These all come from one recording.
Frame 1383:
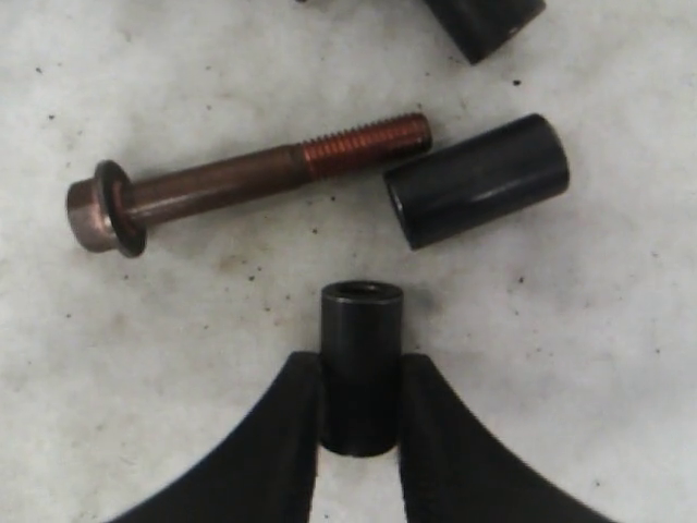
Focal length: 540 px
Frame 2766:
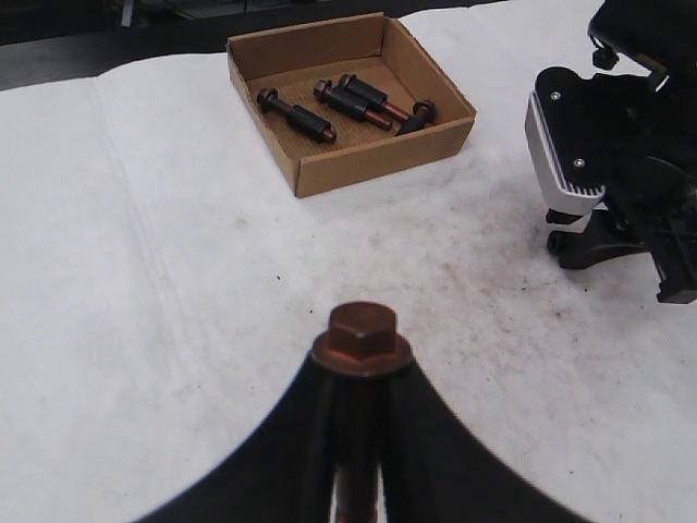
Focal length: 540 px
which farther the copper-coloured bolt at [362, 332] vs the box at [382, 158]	the box
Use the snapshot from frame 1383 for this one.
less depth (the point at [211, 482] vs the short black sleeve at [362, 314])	the point at [211, 482]
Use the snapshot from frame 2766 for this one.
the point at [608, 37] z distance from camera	27 cm
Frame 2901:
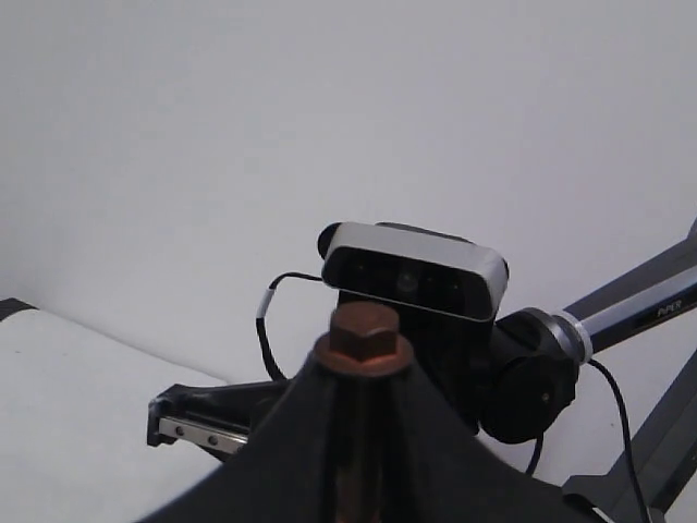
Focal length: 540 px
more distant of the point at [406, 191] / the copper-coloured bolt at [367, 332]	the point at [406, 191]
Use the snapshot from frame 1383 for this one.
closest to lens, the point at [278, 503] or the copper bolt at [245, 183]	the point at [278, 503]
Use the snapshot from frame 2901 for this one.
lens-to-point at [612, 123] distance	60 cm
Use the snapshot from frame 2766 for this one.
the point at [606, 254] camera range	36 cm
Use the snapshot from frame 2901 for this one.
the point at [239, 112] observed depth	67 cm
